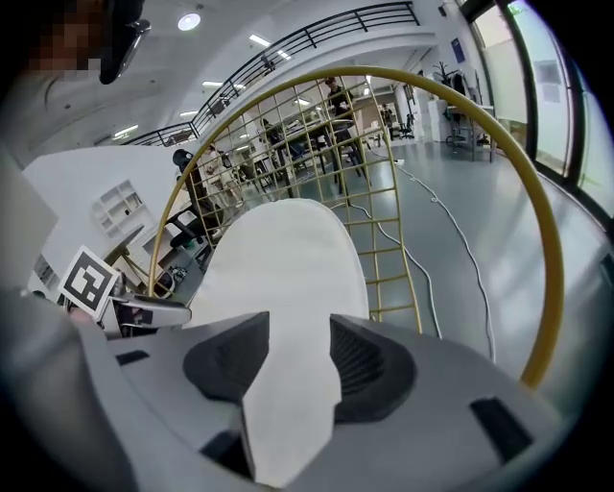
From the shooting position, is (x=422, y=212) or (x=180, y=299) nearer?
(x=422, y=212)

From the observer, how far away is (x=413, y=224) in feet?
2.658

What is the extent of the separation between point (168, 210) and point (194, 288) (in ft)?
4.453

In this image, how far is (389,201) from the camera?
1105 mm

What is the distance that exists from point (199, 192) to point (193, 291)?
3.181ft

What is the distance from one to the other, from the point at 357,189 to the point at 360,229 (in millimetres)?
735

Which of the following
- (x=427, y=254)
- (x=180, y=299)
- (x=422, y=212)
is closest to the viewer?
(x=427, y=254)

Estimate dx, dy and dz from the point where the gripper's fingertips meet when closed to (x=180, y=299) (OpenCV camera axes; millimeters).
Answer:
(-1236, 495, 1096)

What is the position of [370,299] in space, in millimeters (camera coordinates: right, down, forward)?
(326, 246, 615)

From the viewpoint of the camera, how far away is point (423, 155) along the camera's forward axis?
167.9cm

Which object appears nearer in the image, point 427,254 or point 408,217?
point 427,254

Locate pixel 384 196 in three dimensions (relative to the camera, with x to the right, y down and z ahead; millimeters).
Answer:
(769, -460, 1189)

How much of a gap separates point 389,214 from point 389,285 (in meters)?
0.615

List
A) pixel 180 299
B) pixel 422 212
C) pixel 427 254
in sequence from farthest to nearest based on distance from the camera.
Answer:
pixel 180 299 > pixel 422 212 > pixel 427 254

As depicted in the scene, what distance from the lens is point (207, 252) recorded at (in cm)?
138.7

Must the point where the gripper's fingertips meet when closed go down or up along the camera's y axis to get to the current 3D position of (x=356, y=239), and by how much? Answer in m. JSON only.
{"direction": "up", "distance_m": 0.099}

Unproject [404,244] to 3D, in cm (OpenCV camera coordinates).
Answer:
(60.4, -1.1, 74.0)

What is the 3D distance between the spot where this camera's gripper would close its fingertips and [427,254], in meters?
0.857

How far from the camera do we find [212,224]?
1.315 meters

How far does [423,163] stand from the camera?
1430mm

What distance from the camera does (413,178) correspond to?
1.242m

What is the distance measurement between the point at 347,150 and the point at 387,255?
3.738 ft

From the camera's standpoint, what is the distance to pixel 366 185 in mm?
1491

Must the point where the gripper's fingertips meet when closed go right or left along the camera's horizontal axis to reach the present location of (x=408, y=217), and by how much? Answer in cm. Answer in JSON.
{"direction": "right", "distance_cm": 76.2}

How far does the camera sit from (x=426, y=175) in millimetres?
1184

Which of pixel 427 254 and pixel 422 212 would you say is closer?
pixel 427 254

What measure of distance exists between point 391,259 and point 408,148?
10.226 feet
